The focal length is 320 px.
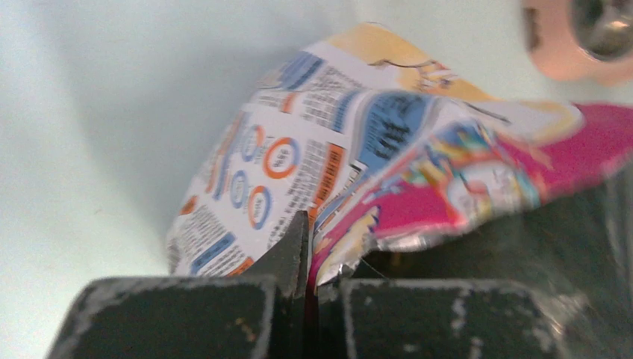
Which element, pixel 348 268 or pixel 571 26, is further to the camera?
pixel 571 26

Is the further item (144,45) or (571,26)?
(571,26)

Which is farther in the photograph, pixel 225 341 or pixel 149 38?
pixel 149 38

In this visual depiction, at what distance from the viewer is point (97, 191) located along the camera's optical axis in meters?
0.335

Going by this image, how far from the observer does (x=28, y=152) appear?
0.316 metres

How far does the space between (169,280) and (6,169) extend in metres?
0.404

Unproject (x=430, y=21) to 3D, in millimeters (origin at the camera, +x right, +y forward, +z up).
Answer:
(140, 399, 198)

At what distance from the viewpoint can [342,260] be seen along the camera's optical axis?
0.287 ft

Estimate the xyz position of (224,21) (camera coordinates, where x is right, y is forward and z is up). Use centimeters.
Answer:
(-10.2, 34.3, 17.1)

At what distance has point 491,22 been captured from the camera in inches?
16.49

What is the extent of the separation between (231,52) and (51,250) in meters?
0.281

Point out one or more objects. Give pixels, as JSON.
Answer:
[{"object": "bag", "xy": [359, 149]}]

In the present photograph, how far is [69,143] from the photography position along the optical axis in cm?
32.3

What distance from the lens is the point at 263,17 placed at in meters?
0.352

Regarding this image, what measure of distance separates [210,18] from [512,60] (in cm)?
39.1

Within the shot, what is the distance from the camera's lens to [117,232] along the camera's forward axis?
344 millimetres

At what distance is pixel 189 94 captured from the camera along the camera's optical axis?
0.344 m

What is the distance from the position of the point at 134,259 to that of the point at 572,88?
2.049ft
